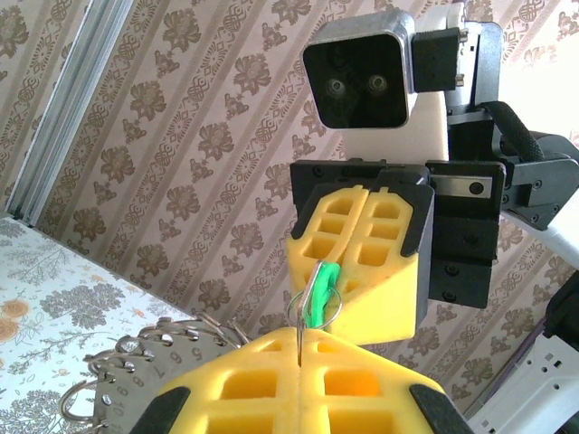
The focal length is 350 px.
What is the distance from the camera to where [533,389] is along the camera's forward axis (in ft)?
1.268

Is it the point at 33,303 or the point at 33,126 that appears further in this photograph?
the point at 33,126

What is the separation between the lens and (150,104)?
0.636 m

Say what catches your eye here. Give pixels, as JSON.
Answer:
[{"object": "thin wire keyring", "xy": [339, 307]}]

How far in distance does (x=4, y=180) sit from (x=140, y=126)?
24.9 centimetres

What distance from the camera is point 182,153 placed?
2.144 feet

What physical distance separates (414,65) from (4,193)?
29.45 inches

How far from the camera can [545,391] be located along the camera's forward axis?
0.379 m

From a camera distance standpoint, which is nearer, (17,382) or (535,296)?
(17,382)

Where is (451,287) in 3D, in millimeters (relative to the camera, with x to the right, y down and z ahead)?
(77, 34, 170)

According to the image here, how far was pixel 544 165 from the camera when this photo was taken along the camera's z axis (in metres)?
0.224

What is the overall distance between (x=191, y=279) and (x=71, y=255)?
217 mm

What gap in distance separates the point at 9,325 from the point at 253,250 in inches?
15.16

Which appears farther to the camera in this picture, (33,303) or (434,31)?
(33,303)

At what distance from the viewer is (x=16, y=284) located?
1.606 ft

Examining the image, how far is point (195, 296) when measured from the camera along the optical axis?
0.717 m

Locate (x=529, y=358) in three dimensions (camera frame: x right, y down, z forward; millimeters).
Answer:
(271, 161, 399)

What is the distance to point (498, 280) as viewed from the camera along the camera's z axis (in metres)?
0.696
